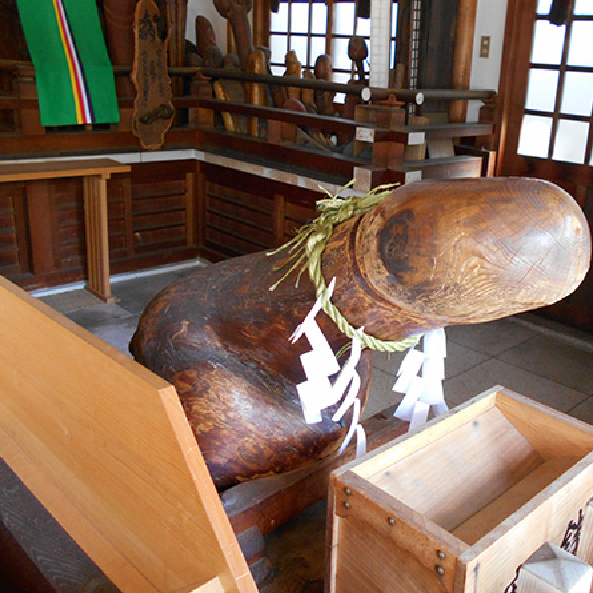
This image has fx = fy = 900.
### Compute the norm of the vector from the white zigzag paper streamer at (323, 373) to the straw shimenawa rope at (313, 252). Measure in m. No need to be exact.
0.3 m

### I need the width of the straw shimenawa rope at (313, 252). Measure in m. No need to be exact.
0.5 m

### Is the white zigzag paper streamer at (323, 373) more than 0.4 m wide, edge to edge? (Y/N)
N

### Tell me how long the white zigzag paper streamer at (323, 373) is, end to end. Measure in m. No need to be exact.
0.5 m

### In this picture, how far from the camera is the white zigzag paper streamer at (323, 373), in m? No need to be exact.
2.6 m

